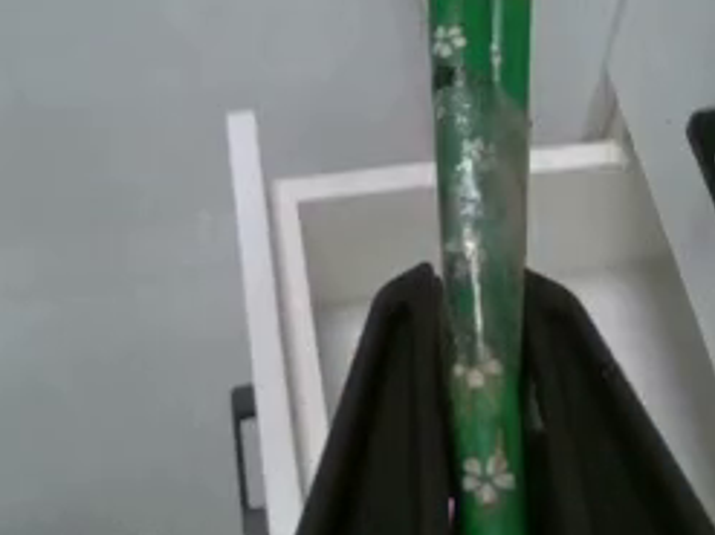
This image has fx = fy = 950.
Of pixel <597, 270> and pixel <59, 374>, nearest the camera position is pixel <597, 270>.
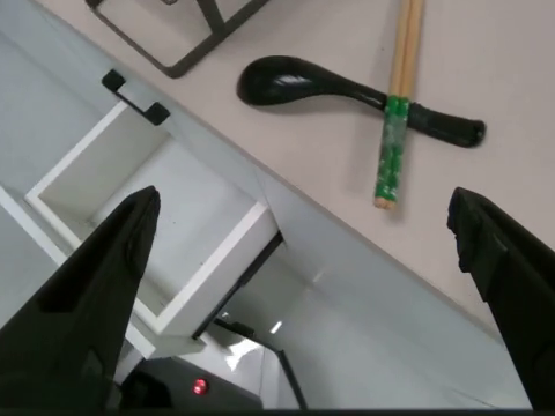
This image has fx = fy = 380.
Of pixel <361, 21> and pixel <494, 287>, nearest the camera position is pixel <494, 287>.
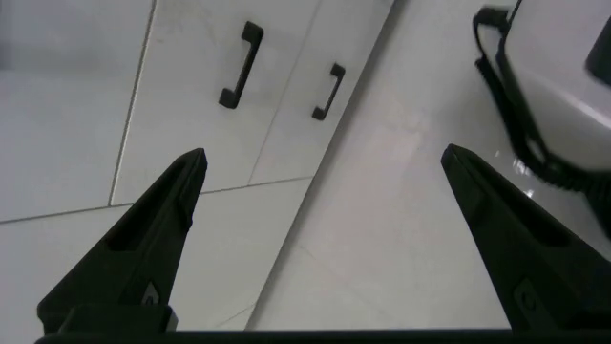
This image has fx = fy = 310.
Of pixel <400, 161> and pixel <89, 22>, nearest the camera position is pixel <89, 22>.
